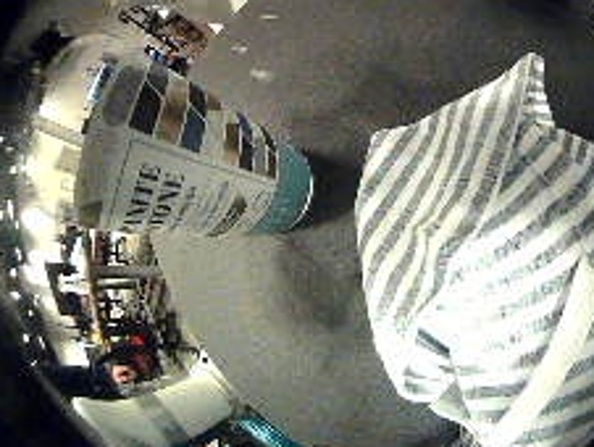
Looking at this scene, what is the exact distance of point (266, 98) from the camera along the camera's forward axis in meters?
0.169

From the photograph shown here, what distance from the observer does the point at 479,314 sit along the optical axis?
0.057 meters

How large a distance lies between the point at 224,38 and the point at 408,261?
16.17 inches

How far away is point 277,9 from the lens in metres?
0.182

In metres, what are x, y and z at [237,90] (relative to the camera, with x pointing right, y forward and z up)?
(-0.076, 0.196, 0.147)

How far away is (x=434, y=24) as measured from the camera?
0.082 m

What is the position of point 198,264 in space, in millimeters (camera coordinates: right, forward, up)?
(-107, 211, -47)

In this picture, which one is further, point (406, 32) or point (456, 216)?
point (406, 32)

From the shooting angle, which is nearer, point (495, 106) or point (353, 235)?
point (495, 106)

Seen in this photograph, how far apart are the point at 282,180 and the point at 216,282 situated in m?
0.139

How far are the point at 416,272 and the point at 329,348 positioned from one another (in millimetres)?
97

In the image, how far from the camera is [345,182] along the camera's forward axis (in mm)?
126

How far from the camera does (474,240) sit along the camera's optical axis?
0.176 ft

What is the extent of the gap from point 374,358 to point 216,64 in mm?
391

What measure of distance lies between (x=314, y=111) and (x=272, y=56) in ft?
0.358

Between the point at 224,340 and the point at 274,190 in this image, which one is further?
the point at 224,340

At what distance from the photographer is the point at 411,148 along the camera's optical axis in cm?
8.4

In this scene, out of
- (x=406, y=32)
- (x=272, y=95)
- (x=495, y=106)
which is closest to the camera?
(x=495, y=106)

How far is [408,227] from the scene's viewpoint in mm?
79

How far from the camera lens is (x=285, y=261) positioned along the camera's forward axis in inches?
5.94

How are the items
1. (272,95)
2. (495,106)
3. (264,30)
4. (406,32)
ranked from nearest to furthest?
(495,106) → (406,32) → (272,95) → (264,30)

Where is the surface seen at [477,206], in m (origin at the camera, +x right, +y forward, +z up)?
(0.063, 0.052, 0.003)

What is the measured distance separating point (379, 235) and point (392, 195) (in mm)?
20
